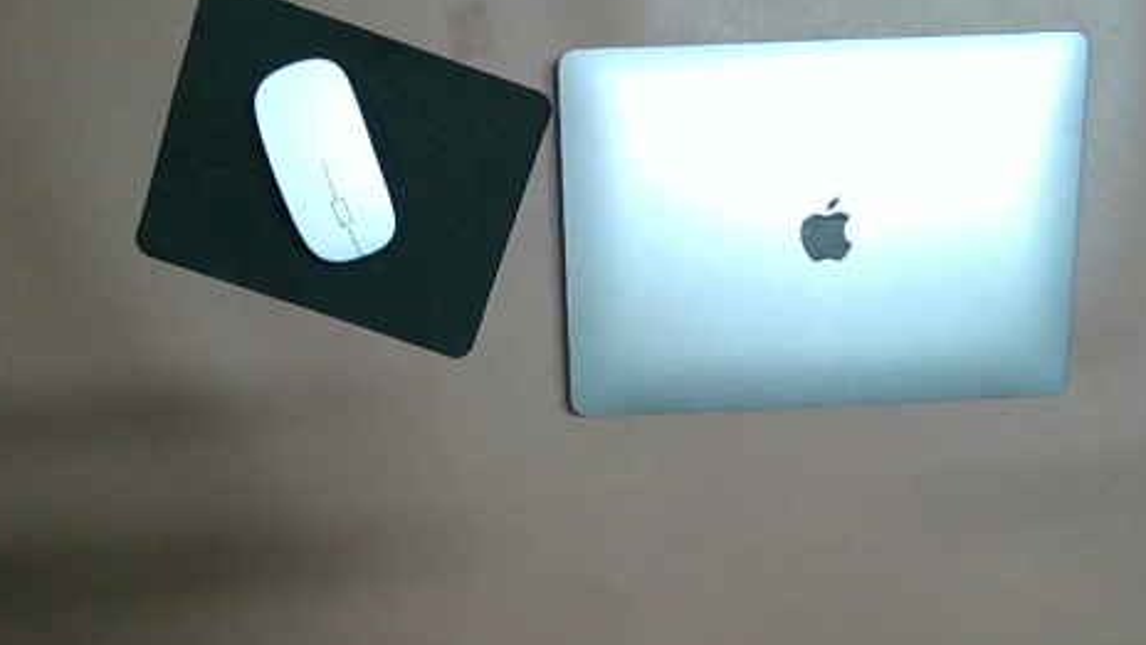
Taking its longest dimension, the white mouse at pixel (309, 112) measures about 11 centimeters.
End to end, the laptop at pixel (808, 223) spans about 30 centimeters.
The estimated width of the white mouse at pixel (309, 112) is 6 centimeters.
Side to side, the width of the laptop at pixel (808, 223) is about 21 centimeters.
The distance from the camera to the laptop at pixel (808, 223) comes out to 56 centimeters.
